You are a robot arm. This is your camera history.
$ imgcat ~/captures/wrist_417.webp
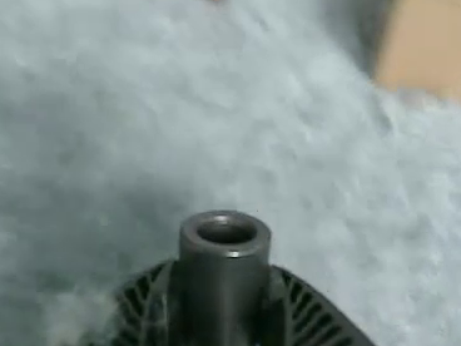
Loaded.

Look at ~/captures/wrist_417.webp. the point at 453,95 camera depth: 19cm
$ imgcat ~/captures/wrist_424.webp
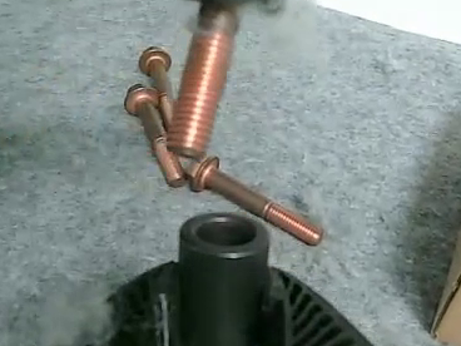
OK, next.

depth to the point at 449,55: 41cm
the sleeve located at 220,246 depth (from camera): 11cm
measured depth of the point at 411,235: 27cm
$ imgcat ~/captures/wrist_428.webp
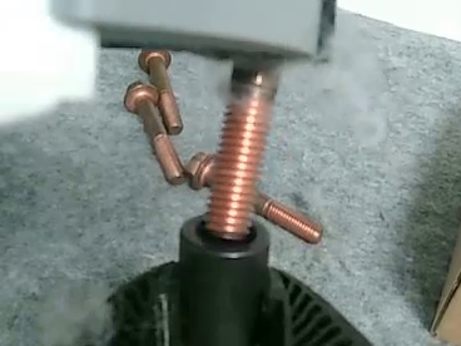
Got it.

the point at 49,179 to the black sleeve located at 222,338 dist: 19cm
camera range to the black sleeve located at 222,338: 11cm
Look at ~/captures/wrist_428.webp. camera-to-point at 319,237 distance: 26cm
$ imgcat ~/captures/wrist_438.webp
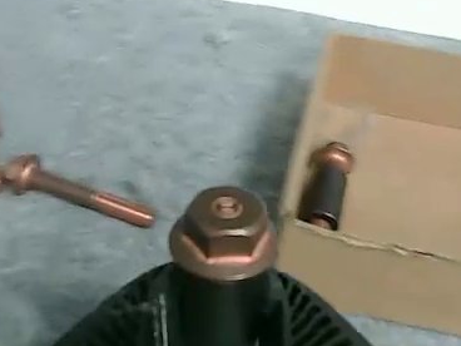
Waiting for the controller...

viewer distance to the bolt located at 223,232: 11cm
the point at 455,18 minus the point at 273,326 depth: 31cm
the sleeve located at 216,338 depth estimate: 12cm
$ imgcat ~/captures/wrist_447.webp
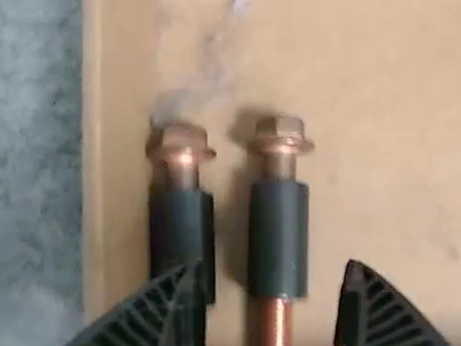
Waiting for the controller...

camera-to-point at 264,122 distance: 19cm
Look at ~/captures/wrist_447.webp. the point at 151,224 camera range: 18cm
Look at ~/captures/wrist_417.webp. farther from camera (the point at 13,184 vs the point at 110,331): the point at 13,184
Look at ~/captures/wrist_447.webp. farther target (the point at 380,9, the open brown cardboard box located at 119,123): the point at 380,9
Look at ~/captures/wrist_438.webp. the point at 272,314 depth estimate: 11cm
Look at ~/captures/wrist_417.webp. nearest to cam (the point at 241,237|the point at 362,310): the point at 241,237
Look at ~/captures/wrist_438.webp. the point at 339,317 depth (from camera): 11cm
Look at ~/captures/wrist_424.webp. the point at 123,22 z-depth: 41cm
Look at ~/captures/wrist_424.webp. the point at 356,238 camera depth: 27cm
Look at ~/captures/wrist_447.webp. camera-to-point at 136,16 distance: 19cm
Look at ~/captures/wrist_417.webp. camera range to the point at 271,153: 19cm
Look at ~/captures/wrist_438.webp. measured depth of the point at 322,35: 43cm
